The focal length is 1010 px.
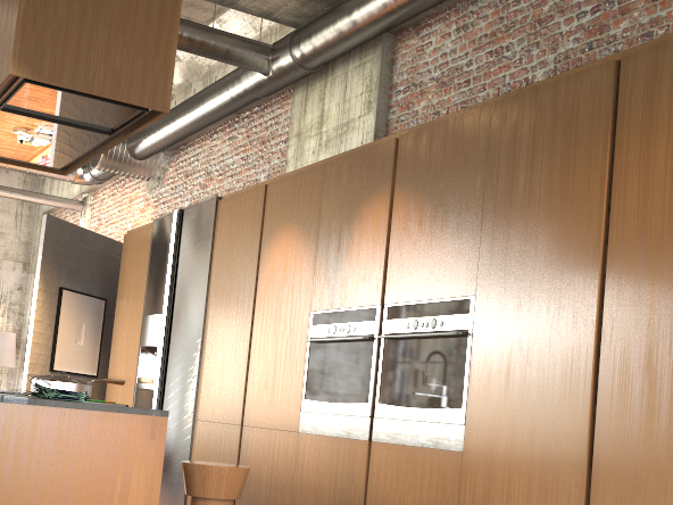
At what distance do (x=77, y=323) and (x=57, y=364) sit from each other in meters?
0.56

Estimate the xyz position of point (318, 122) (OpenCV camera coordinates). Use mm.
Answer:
(-152, -1113, 8780)

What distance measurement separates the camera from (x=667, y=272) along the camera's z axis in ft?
13.3

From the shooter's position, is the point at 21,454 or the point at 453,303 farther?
the point at 453,303

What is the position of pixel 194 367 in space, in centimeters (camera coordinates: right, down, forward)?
(-116, 94, 818)

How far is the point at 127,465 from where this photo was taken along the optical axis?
4004 millimetres

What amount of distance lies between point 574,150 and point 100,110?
2.14 meters

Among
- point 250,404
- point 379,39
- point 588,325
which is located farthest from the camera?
point 379,39

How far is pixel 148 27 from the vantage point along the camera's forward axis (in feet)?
14.2

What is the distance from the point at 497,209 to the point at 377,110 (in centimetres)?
304

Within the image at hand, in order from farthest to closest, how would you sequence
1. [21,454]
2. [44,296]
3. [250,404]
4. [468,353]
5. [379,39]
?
1. [44,296]
2. [379,39]
3. [250,404]
4. [468,353]
5. [21,454]

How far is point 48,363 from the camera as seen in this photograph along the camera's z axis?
1046cm

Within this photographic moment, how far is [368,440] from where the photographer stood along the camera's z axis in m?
5.82

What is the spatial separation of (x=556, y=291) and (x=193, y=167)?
7.52m

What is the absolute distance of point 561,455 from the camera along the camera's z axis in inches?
173

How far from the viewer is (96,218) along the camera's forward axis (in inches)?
582

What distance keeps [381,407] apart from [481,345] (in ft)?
3.07

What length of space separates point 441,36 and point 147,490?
4580 millimetres

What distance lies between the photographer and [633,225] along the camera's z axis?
4272 millimetres

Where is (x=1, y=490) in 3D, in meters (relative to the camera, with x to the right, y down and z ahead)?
(-1.27, 0.90, 3.75)

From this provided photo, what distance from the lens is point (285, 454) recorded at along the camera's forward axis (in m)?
6.62

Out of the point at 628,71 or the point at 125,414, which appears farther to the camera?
the point at 628,71

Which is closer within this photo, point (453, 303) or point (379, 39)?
point (453, 303)
